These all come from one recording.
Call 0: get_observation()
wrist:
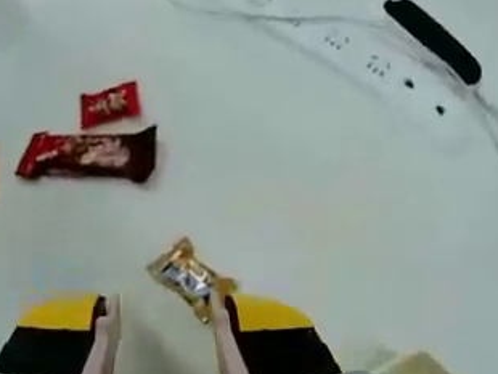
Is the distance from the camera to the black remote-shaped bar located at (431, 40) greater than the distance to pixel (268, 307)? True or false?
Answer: True
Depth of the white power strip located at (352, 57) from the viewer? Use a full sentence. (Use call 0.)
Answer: The white power strip located at (352, 57) sits 25.7 cm from the camera.
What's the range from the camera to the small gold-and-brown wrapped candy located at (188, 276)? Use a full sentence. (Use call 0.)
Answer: The depth of the small gold-and-brown wrapped candy located at (188, 276) is 17.5 cm.
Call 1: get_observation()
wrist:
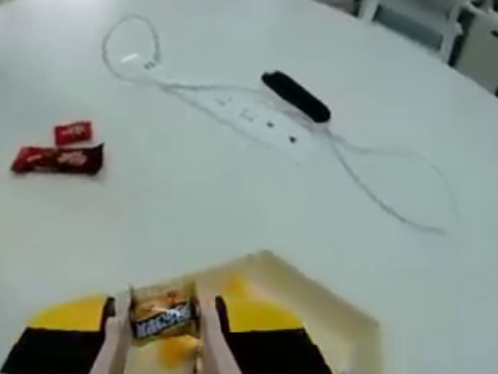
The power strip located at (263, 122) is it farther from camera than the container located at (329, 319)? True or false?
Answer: True
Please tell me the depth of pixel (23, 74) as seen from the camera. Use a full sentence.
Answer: In camera coordinates, pixel (23, 74) has a depth of 38.9 cm.
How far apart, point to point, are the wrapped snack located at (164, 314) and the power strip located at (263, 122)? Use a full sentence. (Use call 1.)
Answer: The vector from the wrapped snack located at (164, 314) to the power strip located at (263, 122) has a length of 32.2 cm.
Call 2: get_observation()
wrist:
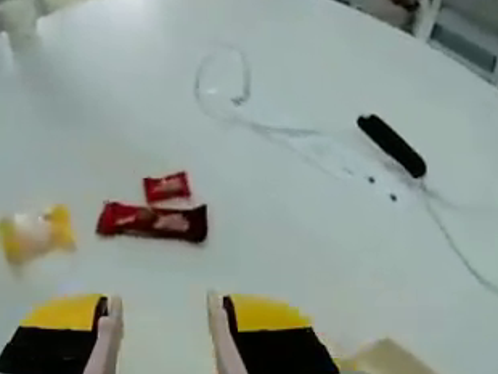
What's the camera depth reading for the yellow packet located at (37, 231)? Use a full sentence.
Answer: The z-distance from the camera to the yellow packet located at (37, 231) is 25.0 cm.
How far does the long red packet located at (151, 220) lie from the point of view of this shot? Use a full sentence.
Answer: In this image, the depth of the long red packet located at (151, 220) is roughly 28.6 cm.
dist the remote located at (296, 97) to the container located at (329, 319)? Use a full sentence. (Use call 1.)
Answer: Measured in 3D, the distance from the remote located at (296, 97) to the container located at (329, 319) is 29.5 cm.
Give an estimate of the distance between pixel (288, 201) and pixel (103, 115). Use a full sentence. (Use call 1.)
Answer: The real-world distance between pixel (288, 201) and pixel (103, 115) is approximately 23.1 cm.
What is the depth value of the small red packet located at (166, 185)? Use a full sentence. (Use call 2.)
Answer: The depth of the small red packet located at (166, 185) is 31.5 cm.
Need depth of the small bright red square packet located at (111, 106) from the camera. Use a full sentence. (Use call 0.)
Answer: The camera is separated from the small bright red square packet located at (111, 106) by 20.8 cm.
